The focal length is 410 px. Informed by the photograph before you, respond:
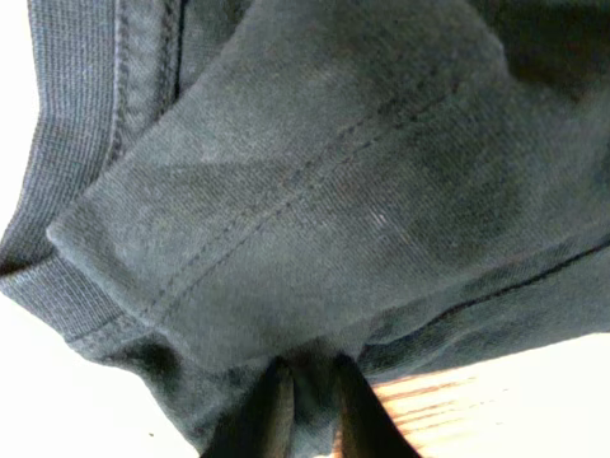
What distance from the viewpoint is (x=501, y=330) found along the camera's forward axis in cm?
11.4

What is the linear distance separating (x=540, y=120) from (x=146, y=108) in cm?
7.5

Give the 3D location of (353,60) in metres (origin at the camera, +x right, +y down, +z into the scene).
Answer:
(0.009, -0.030, 0.074)

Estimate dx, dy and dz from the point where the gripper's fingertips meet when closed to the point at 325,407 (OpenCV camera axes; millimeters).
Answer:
(4, 14, 16)

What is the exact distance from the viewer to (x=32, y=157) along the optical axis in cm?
8.3

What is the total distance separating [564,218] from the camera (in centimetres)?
8.8

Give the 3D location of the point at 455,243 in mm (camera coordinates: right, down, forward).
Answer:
(31, 3, 84)

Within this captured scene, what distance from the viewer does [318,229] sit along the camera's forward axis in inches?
3.27

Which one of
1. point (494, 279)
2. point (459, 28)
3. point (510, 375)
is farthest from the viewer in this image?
point (510, 375)

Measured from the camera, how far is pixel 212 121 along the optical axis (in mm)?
81

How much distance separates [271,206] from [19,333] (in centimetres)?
7.0

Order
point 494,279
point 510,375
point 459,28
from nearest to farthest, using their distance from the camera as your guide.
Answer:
point 459,28, point 494,279, point 510,375

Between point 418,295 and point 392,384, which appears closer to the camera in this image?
point 418,295

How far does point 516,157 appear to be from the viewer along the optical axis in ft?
0.25

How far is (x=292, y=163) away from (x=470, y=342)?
0.07 m

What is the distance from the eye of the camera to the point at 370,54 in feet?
0.24

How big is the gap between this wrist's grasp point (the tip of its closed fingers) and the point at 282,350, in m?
0.01

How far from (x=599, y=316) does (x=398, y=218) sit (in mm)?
79

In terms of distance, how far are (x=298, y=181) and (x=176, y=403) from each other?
6.7 cm

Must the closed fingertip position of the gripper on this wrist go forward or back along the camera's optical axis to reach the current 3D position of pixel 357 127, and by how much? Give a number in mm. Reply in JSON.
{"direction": "back", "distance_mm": 18}

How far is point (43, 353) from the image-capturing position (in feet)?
0.33

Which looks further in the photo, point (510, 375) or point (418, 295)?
point (510, 375)

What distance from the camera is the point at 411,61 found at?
7.4 cm

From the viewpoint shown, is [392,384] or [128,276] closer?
[128,276]

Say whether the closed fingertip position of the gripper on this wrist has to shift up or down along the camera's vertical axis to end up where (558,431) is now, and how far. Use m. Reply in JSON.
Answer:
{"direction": "down", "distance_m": 0.040}

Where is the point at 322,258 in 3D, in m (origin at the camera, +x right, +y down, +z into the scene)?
(0.004, 0.006, 0.086)
